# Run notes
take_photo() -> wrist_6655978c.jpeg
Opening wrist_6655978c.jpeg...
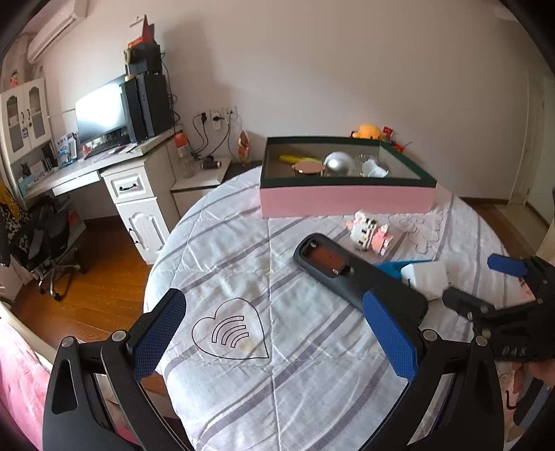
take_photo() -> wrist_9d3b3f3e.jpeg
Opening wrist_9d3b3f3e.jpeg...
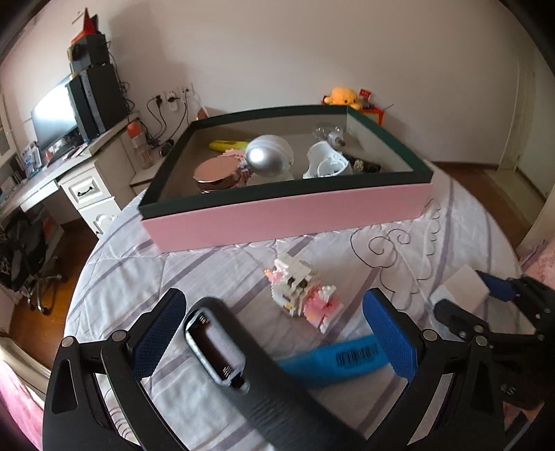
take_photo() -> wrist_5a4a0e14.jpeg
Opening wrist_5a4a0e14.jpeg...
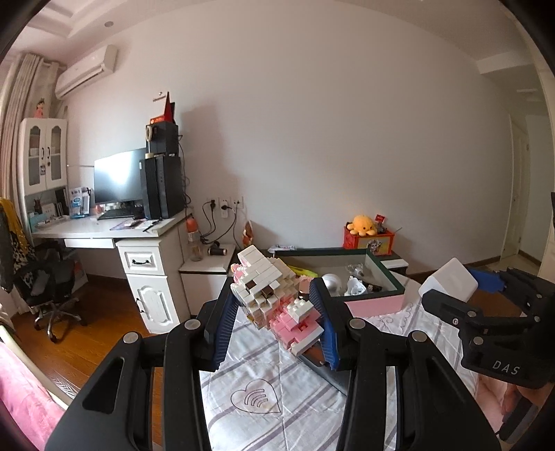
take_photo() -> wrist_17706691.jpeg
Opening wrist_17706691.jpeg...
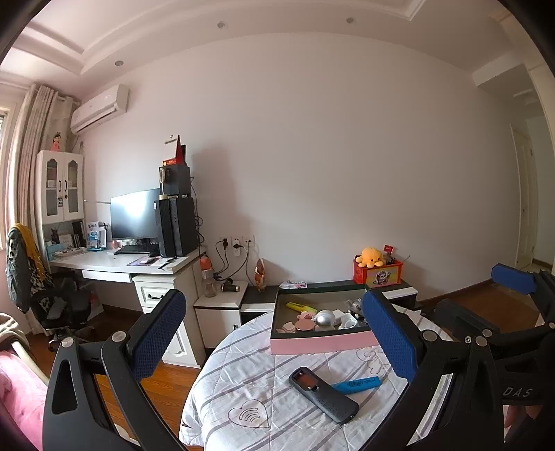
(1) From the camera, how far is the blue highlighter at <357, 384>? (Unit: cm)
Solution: 27.7
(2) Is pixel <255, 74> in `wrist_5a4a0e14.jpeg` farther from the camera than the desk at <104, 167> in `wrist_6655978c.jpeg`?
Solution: Yes
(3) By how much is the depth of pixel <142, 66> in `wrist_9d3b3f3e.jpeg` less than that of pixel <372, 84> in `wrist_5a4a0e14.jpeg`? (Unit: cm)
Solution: 47.0
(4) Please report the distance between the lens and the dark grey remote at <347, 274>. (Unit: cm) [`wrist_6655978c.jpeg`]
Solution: 18.7
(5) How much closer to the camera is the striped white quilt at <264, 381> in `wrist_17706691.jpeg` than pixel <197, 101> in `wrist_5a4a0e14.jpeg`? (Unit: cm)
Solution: 92.6
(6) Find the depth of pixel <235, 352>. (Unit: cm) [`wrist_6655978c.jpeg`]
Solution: 14.9
